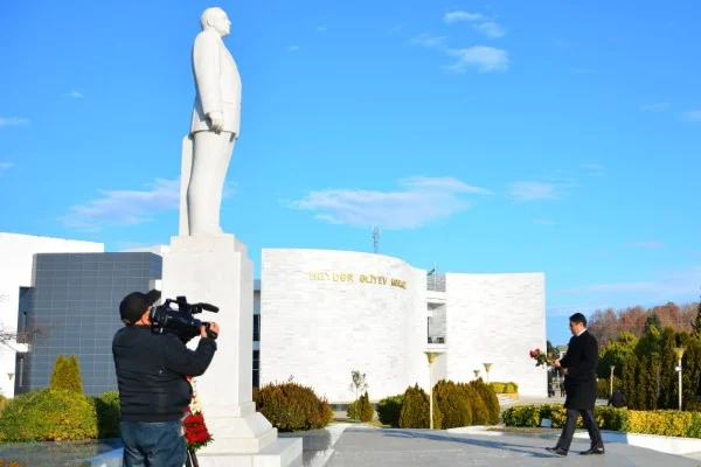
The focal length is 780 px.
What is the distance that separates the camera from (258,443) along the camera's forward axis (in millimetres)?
7883

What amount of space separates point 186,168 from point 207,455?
333 cm

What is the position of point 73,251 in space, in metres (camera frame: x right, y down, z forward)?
(-16.87, 1.10, 47.34)

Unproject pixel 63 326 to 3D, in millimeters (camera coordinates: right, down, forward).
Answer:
(-16262, 5266, 44156)

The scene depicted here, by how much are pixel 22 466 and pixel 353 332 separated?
32928 millimetres

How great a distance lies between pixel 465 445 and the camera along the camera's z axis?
10500mm

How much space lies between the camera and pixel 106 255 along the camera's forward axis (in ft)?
147

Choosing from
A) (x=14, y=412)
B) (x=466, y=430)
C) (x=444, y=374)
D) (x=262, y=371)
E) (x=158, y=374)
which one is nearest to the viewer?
(x=158, y=374)

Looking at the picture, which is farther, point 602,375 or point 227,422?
point 602,375

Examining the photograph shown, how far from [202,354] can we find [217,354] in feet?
12.4

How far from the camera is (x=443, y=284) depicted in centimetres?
5559

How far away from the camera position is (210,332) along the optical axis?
15.2 feet

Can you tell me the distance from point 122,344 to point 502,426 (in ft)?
45.4

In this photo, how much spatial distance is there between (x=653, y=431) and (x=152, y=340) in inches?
561

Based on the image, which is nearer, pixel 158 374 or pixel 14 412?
pixel 158 374

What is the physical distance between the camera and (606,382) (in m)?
48.8

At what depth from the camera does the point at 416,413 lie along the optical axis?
20.0 m

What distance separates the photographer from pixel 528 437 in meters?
12.9

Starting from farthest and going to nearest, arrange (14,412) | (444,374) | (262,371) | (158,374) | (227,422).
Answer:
1. (444,374)
2. (262,371)
3. (14,412)
4. (227,422)
5. (158,374)

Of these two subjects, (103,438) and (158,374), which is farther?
(103,438)

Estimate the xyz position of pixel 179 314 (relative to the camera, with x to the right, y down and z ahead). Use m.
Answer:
(-1.03, 0.49, 4.67)

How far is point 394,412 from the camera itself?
2294cm

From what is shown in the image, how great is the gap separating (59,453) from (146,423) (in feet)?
17.2
